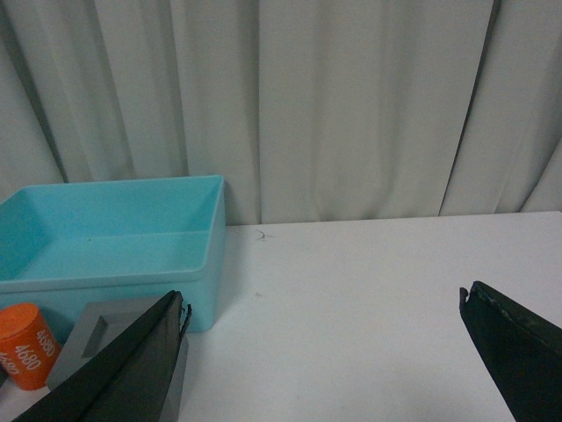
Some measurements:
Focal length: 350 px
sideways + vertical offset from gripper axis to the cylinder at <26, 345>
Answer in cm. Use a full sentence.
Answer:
To center the cylinder at <26, 345> on the tool axis, the gripper moves 25.3 centimeters left and 20.5 centimeters down.
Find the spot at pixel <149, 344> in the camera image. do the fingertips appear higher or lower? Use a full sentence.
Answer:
The fingertips are higher in the camera image.
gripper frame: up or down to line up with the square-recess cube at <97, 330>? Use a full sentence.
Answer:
In the tool frame, the vertical direction toward the square-recess cube at <97, 330> is down.
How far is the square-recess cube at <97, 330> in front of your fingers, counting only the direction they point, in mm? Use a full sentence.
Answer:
The axial distance from the jaws to the square-recess cube at <97, 330> is 152 millimeters.
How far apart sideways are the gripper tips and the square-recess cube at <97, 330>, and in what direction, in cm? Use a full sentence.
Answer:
Centering the tool tip on the square-recess cube at <97, 330> calls for a sideways translation of 18.2 centimeters left.
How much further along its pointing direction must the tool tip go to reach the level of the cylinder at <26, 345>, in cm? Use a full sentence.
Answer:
The forward distance from the fingertips along the tool axis to the cylinder at <26, 345> is 14.8 centimeters.
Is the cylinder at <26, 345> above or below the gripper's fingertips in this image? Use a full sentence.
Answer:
The cylinder at <26, 345> appears below the gripper's fingertips in the image.
